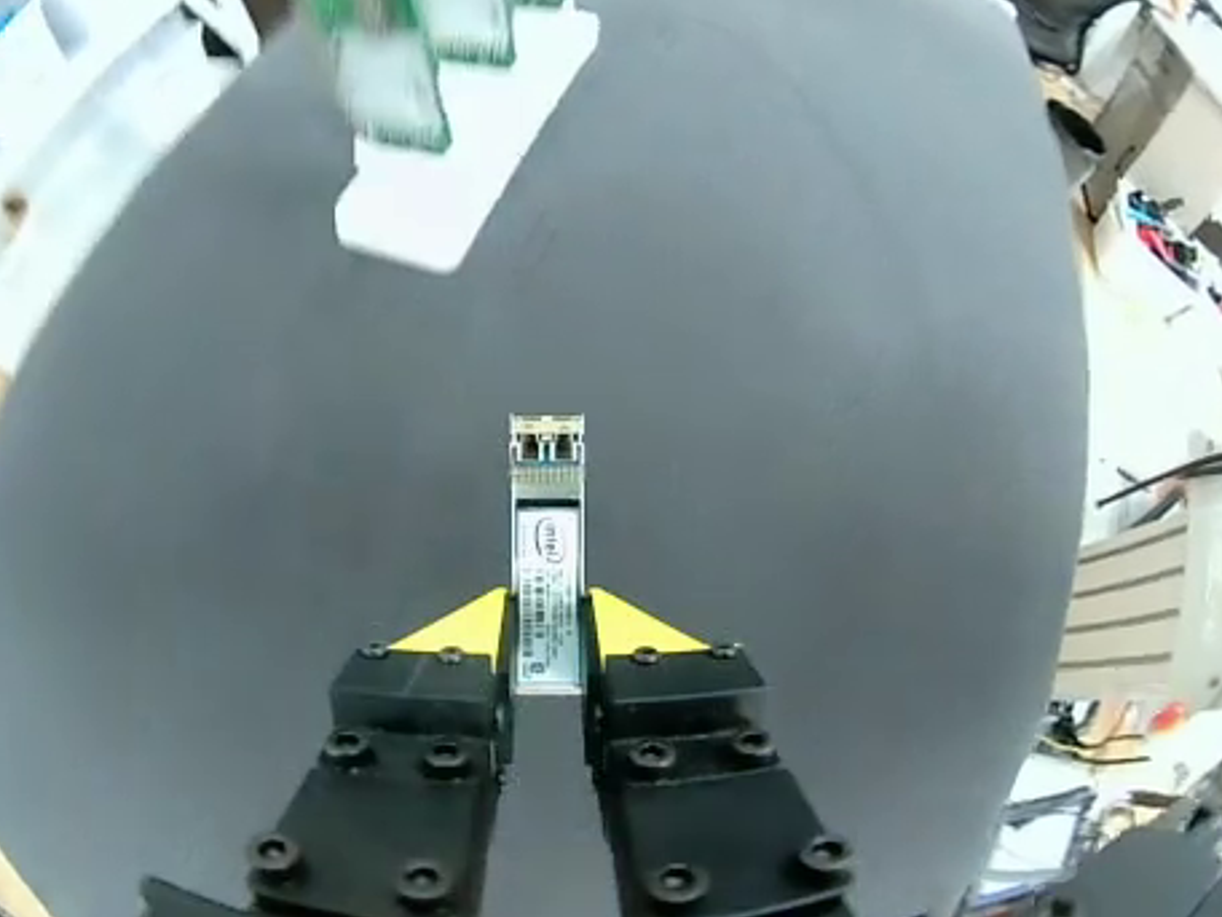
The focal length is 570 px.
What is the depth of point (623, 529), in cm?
22.0
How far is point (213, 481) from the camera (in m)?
0.241
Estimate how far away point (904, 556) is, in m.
0.202
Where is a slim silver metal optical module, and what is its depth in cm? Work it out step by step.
Position in the image: (548, 443)
Edges: (513, 555), (582, 555)
Size in the image = 582 - 513 = 69 px
True size ≈ 1.4 cm
Distance = focal length * true size / size in the image = 570 * 1.4 / 69 = 11.6 cm
